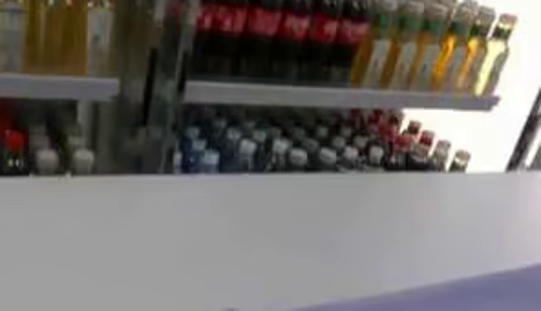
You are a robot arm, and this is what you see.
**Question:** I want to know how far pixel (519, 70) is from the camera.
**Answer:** 225 cm.

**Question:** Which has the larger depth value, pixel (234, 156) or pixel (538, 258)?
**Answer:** Pixel (234, 156).

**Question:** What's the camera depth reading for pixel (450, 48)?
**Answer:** 145 cm.

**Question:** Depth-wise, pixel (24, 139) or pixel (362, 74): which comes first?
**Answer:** Pixel (24, 139).

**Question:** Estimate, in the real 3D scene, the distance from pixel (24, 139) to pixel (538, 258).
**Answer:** 87 cm.

